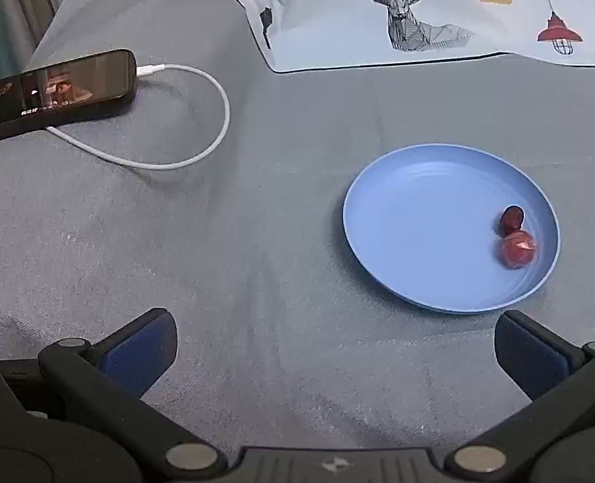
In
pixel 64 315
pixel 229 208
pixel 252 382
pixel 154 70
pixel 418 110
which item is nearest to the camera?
pixel 64 315

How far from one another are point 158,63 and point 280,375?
0.266 meters

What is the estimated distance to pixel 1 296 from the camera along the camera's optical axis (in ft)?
0.773

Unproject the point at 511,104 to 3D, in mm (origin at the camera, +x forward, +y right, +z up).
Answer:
(545, 262, 166)

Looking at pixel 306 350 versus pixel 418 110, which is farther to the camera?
pixel 418 110

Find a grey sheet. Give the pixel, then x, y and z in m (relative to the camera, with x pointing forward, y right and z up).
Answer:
[288, 125], at (0.540, -0.011, 0.130)

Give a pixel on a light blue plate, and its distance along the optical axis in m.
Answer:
(420,211), 0.444 m

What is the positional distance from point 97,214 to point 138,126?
0.081 meters

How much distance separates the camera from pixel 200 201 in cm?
38.1

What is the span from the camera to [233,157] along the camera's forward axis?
1.511 ft

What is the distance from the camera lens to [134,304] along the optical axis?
0.907ft

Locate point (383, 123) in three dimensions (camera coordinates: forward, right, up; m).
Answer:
(0.540, 0.097, 0.134)

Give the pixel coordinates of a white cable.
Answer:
(226,122)

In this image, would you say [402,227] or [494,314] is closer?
[494,314]

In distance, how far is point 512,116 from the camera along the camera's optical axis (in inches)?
20.94

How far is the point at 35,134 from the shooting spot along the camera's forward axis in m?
0.309

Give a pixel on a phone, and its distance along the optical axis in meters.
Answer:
(41, 99), 0.317 meters

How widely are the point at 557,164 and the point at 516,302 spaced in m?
0.197

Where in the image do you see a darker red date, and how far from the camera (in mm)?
(512, 221), 413 mm

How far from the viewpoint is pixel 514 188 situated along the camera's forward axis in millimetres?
442

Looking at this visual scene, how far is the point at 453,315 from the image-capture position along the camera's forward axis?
14.89 inches

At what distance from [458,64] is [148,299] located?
0.514m
